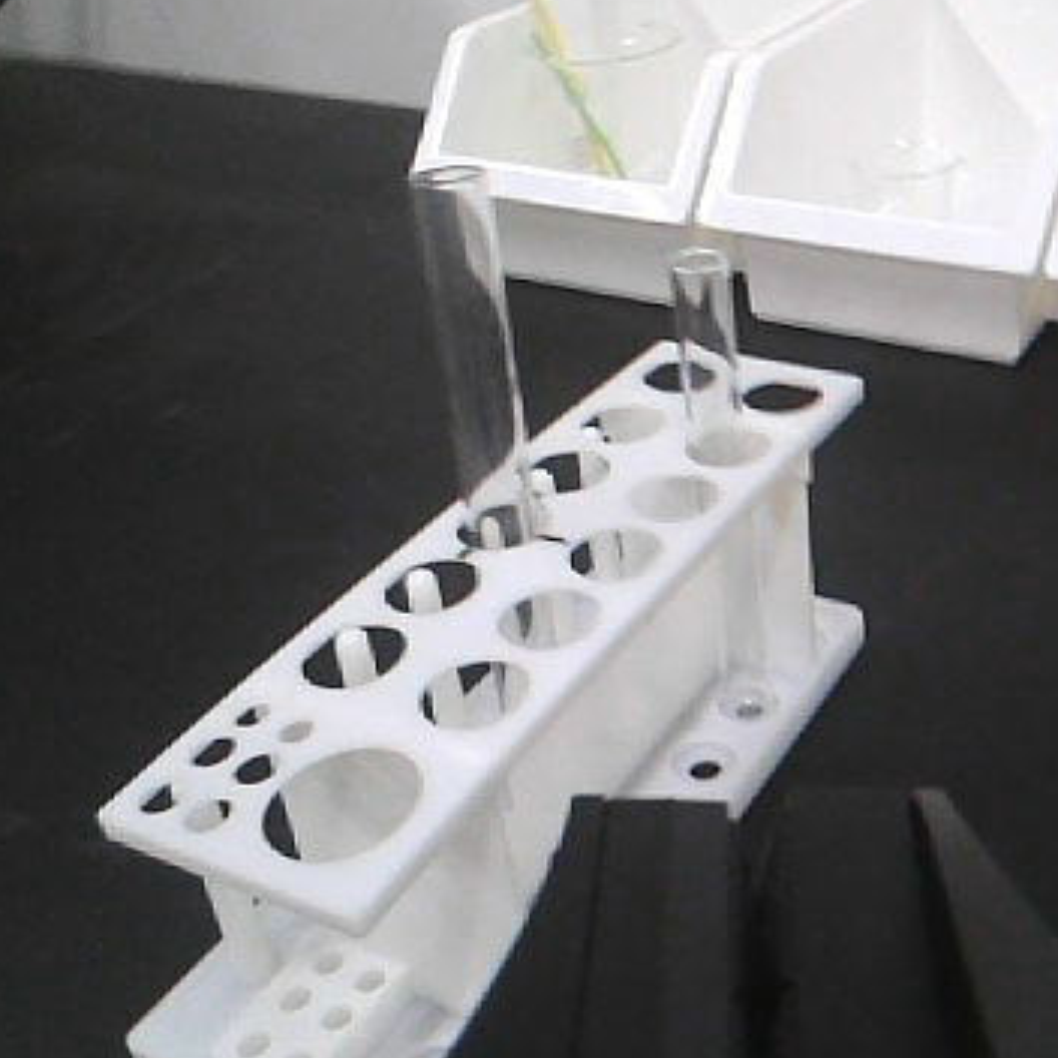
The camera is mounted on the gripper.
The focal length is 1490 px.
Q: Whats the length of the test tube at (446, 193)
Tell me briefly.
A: Taking its longest dimension, the test tube at (446, 193) measures about 92 millimeters.
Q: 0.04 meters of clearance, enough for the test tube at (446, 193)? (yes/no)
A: yes
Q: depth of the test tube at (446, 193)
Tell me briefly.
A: Along the camera's viewing axis, the test tube at (446, 193) is 328 millimeters out.
